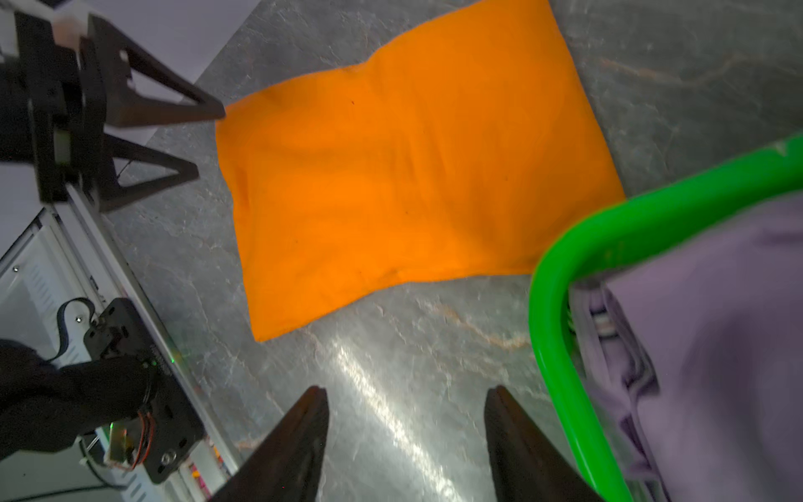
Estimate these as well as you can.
Question: I'm the arm. In my wrist camera, how far is the orange folded pants at (404, 173) above or below where I'm pointing (centimeters)?
Answer: Up by 2.7 centimetres.

Question: How far past the fingertips, in the pointing direction, is the orange folded pants at (404, 173) (centimeters)?
Answer: 20.5 centimetres.

Question: Compute the distance along the gripper's forward axis from the finger tips to the lilac pants at (703, 347). In centimeters, please.
Answer: 4.7 centimetres.

Question: How far is the fingertip position from the green basket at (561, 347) (centimeters)?
Answer: 9.9 centimetres.

Question: lateral offset of the lilac pants at (703, 347) from the gripper fingers (centimeters)?
Answer: Right by 15.6 centimetres.

